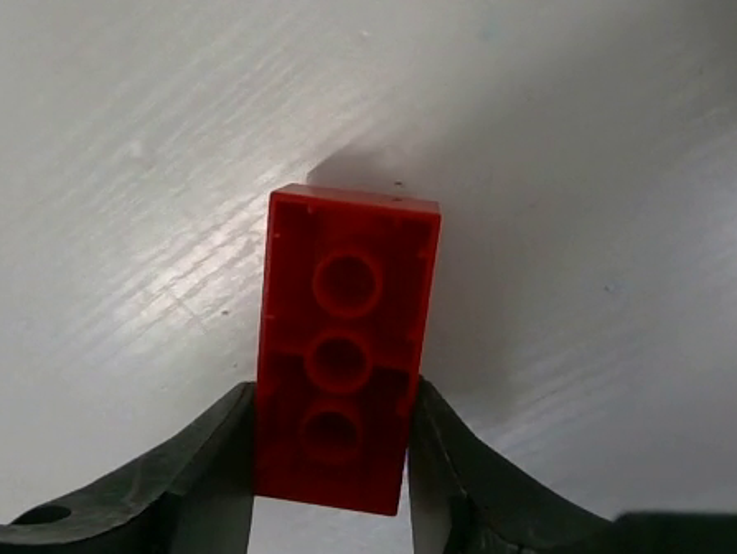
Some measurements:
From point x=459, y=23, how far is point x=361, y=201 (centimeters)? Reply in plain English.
The 3D distance between point x=459, y=23 and point x=361, y=201 comes to 4.3cm.

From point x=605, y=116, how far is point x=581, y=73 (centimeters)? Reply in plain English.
The 3D distance between point x=605, y=116 and point x=581, y=73 comes to 1.0cm.

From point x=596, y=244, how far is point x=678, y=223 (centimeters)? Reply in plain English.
The 3D distance between point x=596, y=244 and point x=678, y=223 comes to 1.7cm.

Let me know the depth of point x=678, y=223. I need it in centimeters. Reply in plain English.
The estimated depth of point x=678, y=223 from the camera is 13.7cm.

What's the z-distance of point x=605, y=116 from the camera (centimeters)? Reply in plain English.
The depth of point x=605, y=116 is 13.3cm.

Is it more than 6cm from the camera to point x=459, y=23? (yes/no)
yes

